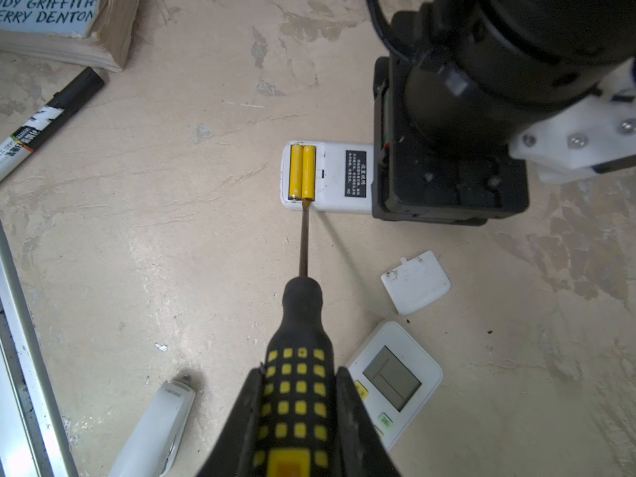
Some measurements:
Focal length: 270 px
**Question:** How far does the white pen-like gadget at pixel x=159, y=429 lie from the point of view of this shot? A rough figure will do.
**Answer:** 17 centimeters.

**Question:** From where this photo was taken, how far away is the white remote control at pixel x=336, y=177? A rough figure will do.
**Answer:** I'd estimate 21 centimeters.

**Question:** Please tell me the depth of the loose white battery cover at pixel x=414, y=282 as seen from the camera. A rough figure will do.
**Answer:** Maybe 21 centimeters.

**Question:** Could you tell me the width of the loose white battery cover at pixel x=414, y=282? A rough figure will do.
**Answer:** 5 centimeters or so.

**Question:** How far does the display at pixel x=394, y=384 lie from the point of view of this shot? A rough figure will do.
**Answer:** 19 centimeters or so.

